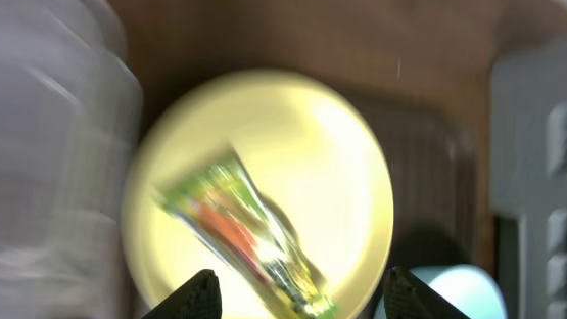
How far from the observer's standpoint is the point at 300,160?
0.249 meters

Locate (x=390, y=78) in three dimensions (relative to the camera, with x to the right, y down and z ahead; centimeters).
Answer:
(9.6, -7.2, 29.3)

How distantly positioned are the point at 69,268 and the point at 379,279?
0.203m

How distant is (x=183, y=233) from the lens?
208 mm

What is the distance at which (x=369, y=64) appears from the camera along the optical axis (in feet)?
0.934

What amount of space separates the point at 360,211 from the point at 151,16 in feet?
0.661

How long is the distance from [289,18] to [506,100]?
0.245m

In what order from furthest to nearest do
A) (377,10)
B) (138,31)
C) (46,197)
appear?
1. (377,10)
2. (138,31)
3. (46,197)

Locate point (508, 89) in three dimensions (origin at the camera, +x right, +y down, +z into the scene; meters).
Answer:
(0.233, -0.073, 0.334)

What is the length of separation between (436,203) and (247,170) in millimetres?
189

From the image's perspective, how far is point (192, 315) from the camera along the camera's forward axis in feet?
0.241

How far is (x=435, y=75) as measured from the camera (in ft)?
1.042

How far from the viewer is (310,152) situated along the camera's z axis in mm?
252

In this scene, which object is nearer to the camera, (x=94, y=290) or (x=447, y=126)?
(x=94, y=290)

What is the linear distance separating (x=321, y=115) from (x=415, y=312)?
0.616ft

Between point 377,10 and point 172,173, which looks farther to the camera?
point 377,10

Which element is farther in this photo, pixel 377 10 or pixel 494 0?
pixel 494 0

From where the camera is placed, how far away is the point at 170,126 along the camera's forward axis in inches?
8.19

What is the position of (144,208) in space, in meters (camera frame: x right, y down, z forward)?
(-0.079, 0.028, 0.191)

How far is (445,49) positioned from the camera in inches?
12.83

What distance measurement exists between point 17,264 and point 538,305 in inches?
15.52

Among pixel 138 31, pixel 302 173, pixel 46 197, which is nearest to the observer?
pixel 46 197

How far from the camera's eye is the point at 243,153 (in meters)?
0.231
